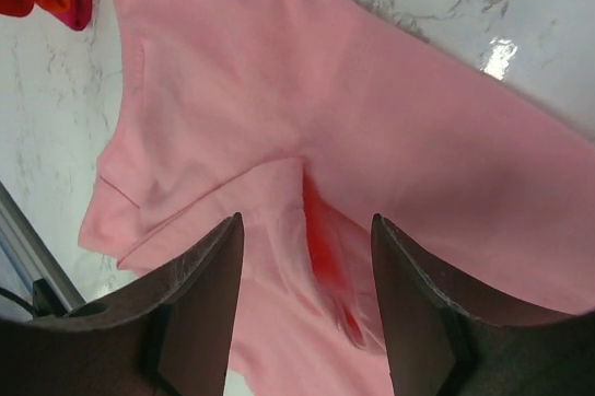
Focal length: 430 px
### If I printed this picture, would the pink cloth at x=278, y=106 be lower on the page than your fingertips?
No.

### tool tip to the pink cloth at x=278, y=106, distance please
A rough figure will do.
Something like 6 centimetres.

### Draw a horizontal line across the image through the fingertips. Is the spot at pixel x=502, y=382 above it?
No.

